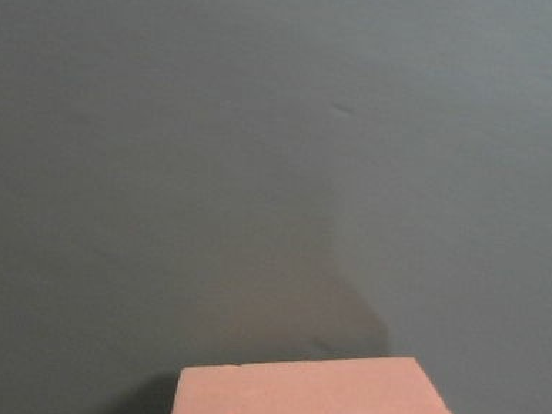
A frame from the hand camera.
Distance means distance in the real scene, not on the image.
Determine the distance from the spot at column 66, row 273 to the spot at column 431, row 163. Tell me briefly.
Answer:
About 100 mm.
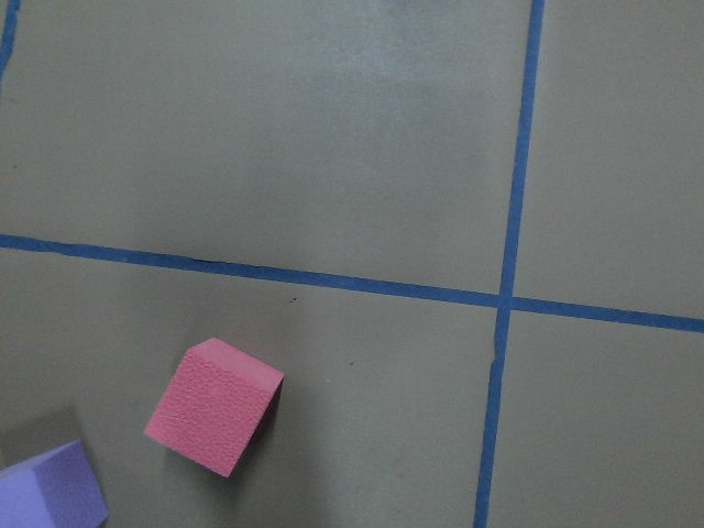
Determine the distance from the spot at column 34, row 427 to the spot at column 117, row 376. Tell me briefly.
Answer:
About 71 mm.
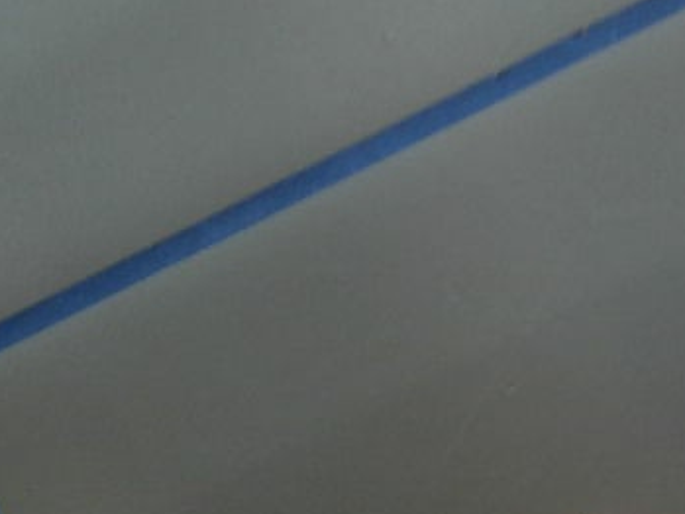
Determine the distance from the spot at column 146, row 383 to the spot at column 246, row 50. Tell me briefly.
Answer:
About 123 mm.
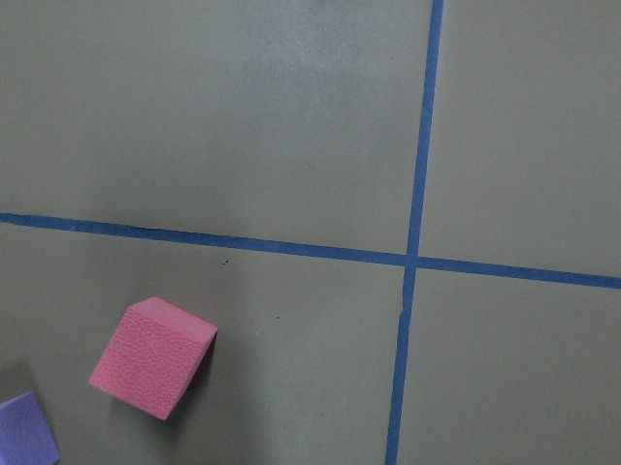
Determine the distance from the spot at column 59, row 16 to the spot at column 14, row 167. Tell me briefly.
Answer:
About 132 mm.
